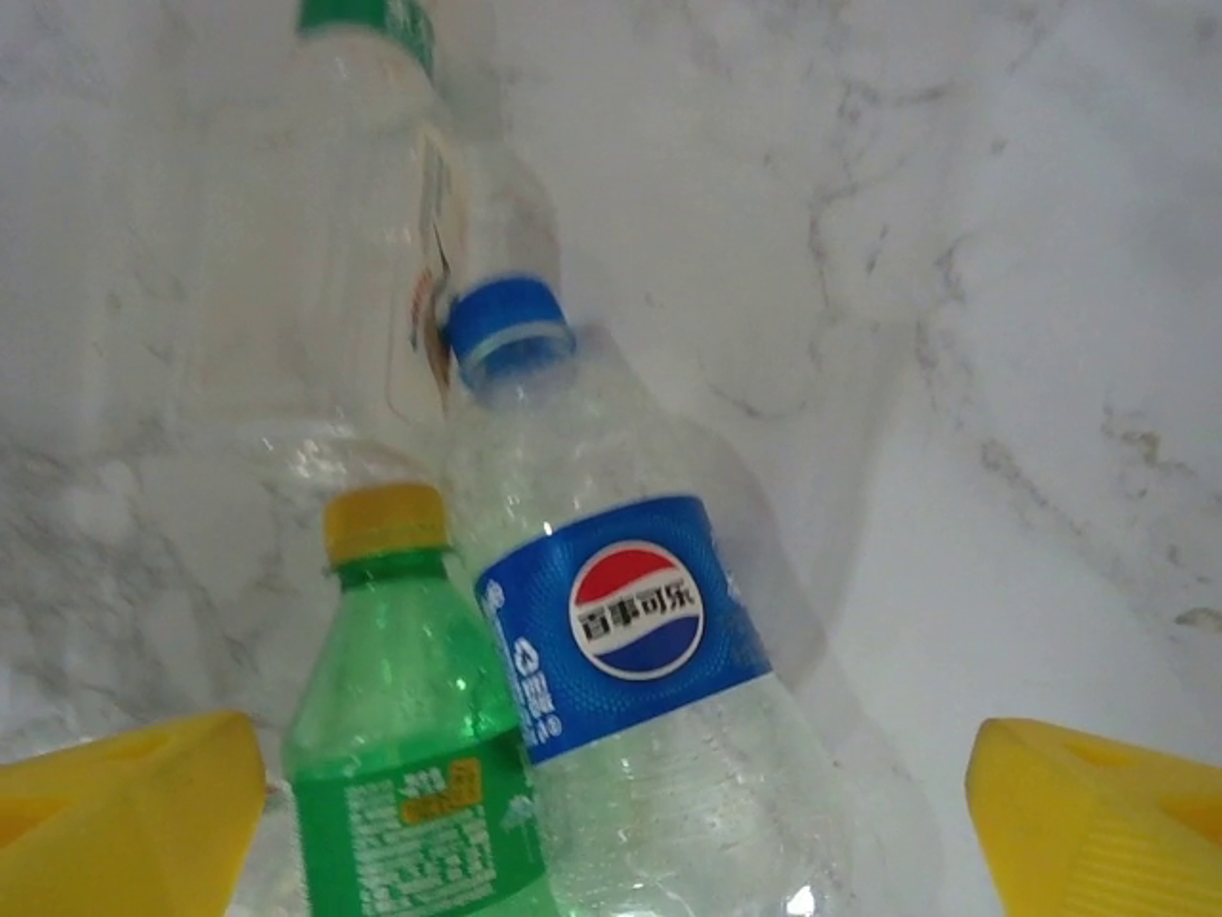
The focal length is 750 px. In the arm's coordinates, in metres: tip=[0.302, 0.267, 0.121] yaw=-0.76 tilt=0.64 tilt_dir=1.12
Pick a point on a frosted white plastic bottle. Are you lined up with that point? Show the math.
Frosted white plastic bottle: at (690, 803)
Going straight down, the gripper lands at: (674, 702)
Offset right in the image ≈ -0.001 m
Offset up in the image ≈ -0.024 m
Image right, in the arm's axes = (cos(yaw), sin(yaw)) = (cos(-0.76), sin(-0.76)) = (0.725, -0.689)
Image up, in the arm's axes = (-sin(yaw), cos(yaw)) = (0.689, 0.725)
Move = offset right × image right + offset up × image up = -0.001 × (0.725, -0.689) + (-0.024) × (0.689, 0.725) = (-0.017, -0.017) m
New position = tip + move = (0.302, 0.267) + (-0.017, -0.017) = (0.285, 0.250) m
Length of the move = √((-0.017)² + (-0.017)²) = 0.024 m
Lined up (within 0.02 m)? 0.024 ≥ 0.02, so no
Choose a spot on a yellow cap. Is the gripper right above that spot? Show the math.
Yellow cap: at (392, 516)
Going straight down, the gripper lands at: (674, 702)
Offset right in the image ≈ -0.069 m
Offset up in the image ≈ 0.038 m
Image right, in the arm's axes = (cos(yaw), sin(yaw)) = (cos(-0.76), sin(-0.76)) = (0.725, -0.689)
Image up, in the arm's axes = (-sin(yaw), cos(yaw)) = (0.689, 0.725)
Move = offset right × image right + offset up × image up = -0.069 × (0.725, -0.689) + 0.038 × (0.689, 0.725) = (-0.024, 0.075) m
New position = tip + move = (0.302, 0.267) + (-0.024, 0.075) = (0.278, 0.342) m
Length of the move = √((-0.024)² + 0.075²) = 0.079 m
Lined up (within 0.02 m)? 0.079 ≥ 0.02, so no
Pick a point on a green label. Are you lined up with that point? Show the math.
Green label: at (434, 835)
Going straight down, the gripper lands at: (674, 702)
Offset right in the image ≈ -0.050 m
Offset up in the image ≈ -0.028 m
Image right, in the arm's axes = (cos(yaw), sin(yaw)) = (cos(-0.76), sin(-0.76)) = (0.725, -0.689)
Image up, in the arm's axes = (-sin(yaw), cos(yaw)) = (0.689, 0.725)
Move = offset right × image right + offset up × image up = -0.050 × (0.725, -0.689) + (-0.028) × (0.689, 0.725) = (-0.056, 0.014) m
New position = tip + move = (0.302, 0.267) + (-0.056, 0.014) = (0.246, 0.281) m
Length of the move = √((-0.056)² + 0.014²) = 0.058 m
Lined up (within 0.02 m)? 0.058 ≥ 0.02, so no
